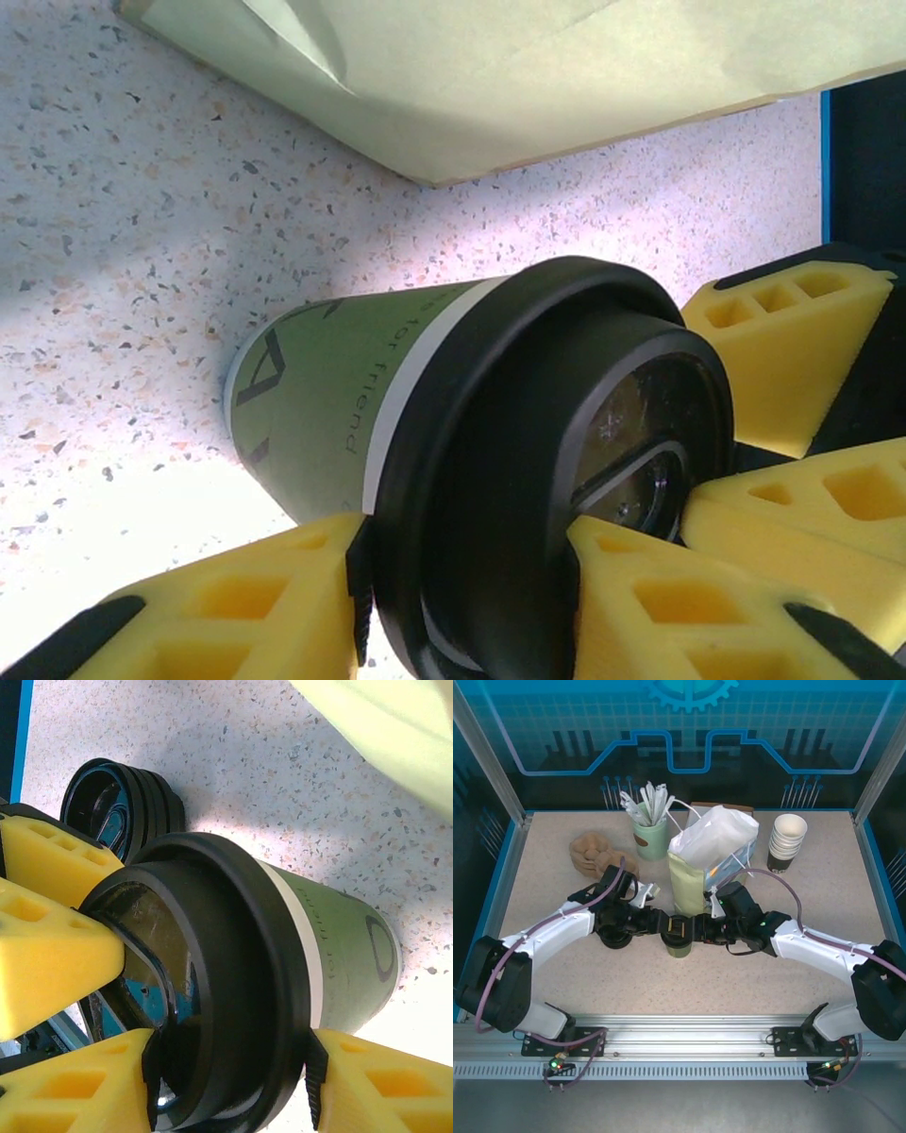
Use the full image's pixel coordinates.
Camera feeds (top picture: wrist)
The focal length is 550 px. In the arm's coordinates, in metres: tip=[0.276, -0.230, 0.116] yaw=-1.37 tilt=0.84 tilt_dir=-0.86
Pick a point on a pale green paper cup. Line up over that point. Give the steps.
Pale green paper cup: pixel (332, 404)
Going straight down, the gripper lands at: (460, 541)
Error right in the picture ≈ -0.005 m
Error up in the picture ≈ 0.019 m
Picture right, in the arm's axes = (cos(yaw), sin(yaw)) = (cos(-1.37), sin(-1.37)) = (0.199, -0.980)
Picture up, in the arm's axes = (-sin(yaw), cos(yaw)) = (0.980, 0.199)
Move = error right · picture right + error up · picture up = -0.005 · (0.199, -0.980) + 0.019 · (0.980, 0.199) = (0.018, 0.009) m
Goal = tip + move = (0.276, -0.230) + (0.018, 0.009) = (0.294, -0.221) m
Length of the move = √(0.018² + 0.009²) = 0.02012 m
Already lined up (within 0.02 m)? 0.02012 ≥ 0.02, so no
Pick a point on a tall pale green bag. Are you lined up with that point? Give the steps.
Tall pale green bag: pixel (538, 71)
Going straight down, the gripper lands at: (460, 541)
Error right in the picture ≈ 0.039 m
Error up in the picture ≈ 0.090 m
Picture right, in the arm's axes = (cos(yaw), sin(yaw)) = (cos(-1.37), sin(-1.37)) = (0.199, -0.980)
Picture up, in the arm's axes = (-sin(yaw), cos(yaw)) = (0.980, 0.199)
Move = error right · picture right + error up · picture up = 0.039 · (0.199, -0.980) + 0.090 · (0.980, 0.199) = (0.096, -0.020) m
Goal = tip + move = (0.276, -0.230) + (0.096, -0.020) = (0.372, -0.250) m
Length of the move = √(0.096² + (-0.020)²) = 0.098 m
Lined up (within 0.02 m)? 0.098 ≥ 0.02, so no
